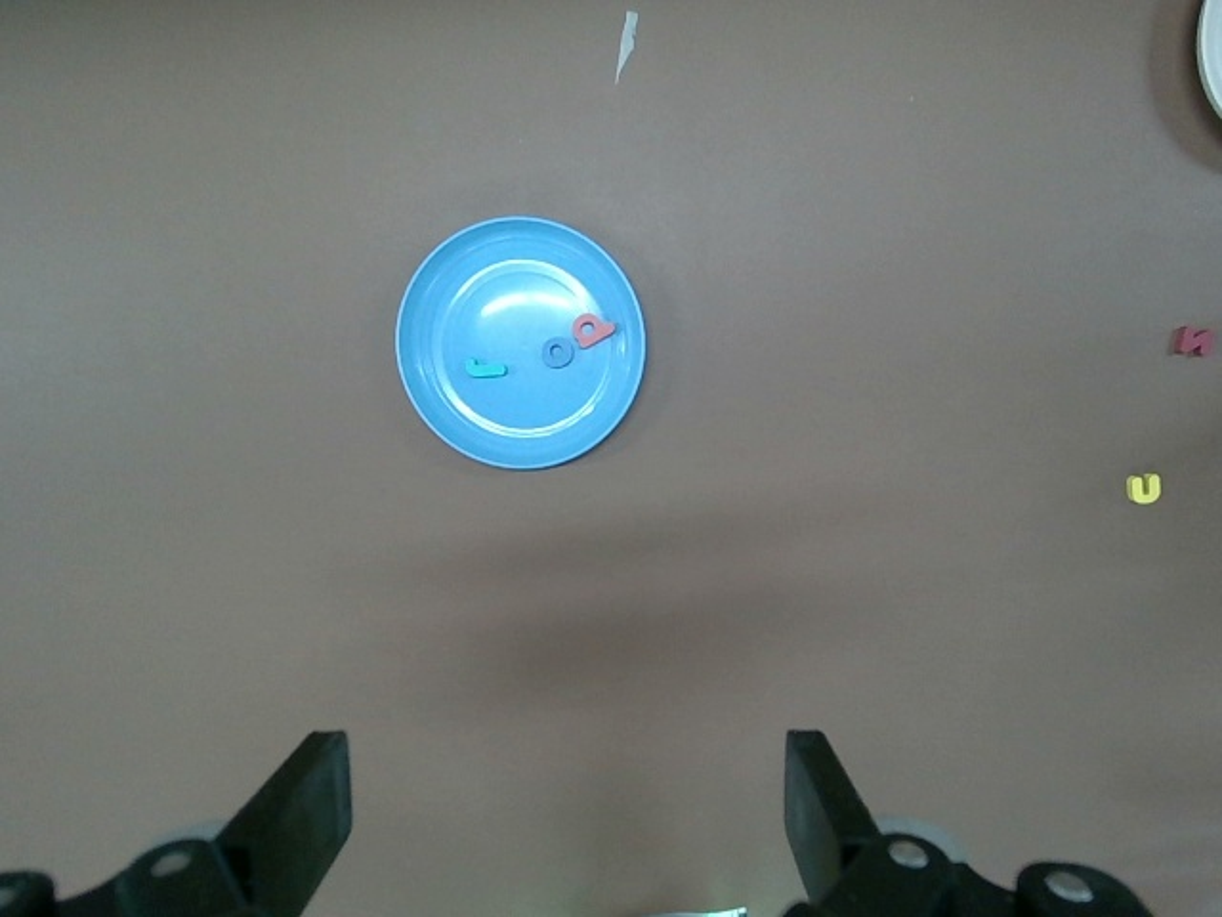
The distance between the camera and the blue plate at (522, 423) comes out to 0.611 m.
The blue plate at (522, 423) is approximately 0.197 m in width.
